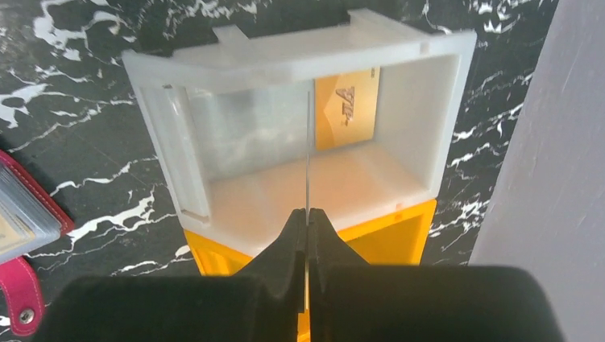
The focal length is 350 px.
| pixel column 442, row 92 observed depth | 21 cm |
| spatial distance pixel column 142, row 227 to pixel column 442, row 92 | 23 cm |
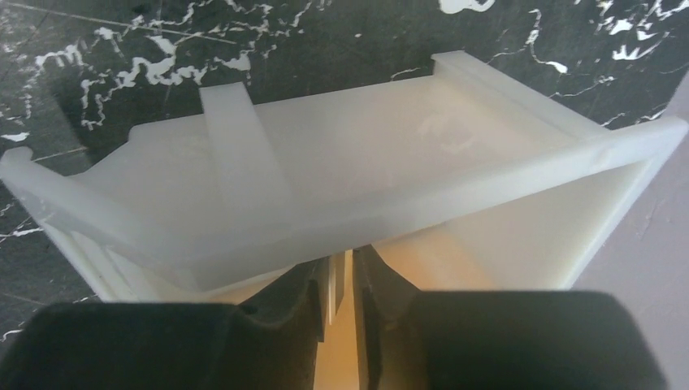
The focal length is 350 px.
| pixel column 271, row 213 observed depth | 7 cm |
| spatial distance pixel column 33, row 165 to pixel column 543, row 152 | 13 cm |
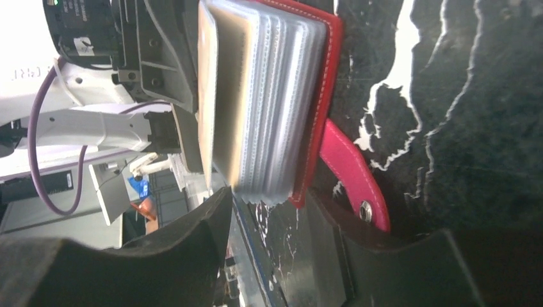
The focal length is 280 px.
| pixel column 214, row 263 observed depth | 10 cm |
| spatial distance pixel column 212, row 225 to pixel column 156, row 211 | 294 cm |
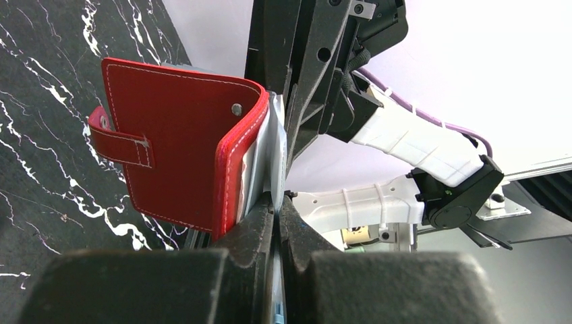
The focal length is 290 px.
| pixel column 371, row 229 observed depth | 100 cm |
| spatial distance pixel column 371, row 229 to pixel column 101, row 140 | 97 cm |
